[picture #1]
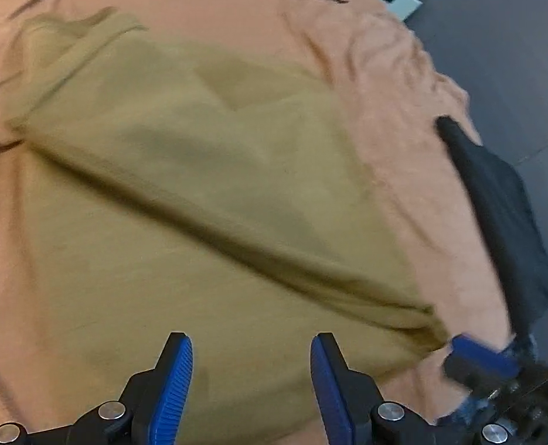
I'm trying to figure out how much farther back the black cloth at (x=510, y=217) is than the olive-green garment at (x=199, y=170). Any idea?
0.280 m
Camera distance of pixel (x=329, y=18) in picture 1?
0.493 m
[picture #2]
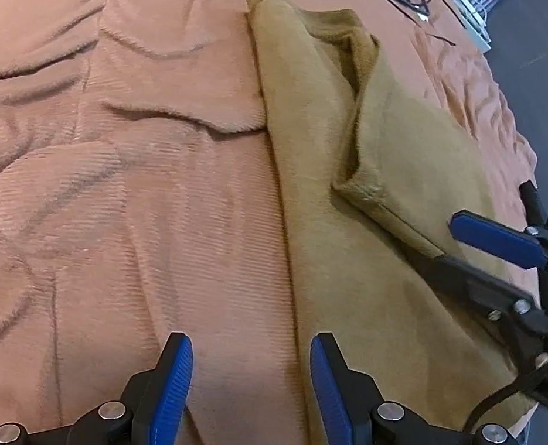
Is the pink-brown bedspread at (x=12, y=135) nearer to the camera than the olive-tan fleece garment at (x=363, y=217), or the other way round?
the pink-brown bedspread
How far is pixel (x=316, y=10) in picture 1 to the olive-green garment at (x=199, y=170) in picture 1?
0.421 m
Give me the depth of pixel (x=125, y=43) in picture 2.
0.146 m
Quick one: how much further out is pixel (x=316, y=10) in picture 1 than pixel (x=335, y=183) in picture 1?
0.214 m
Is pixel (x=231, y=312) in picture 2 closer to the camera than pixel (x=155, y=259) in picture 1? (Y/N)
Y
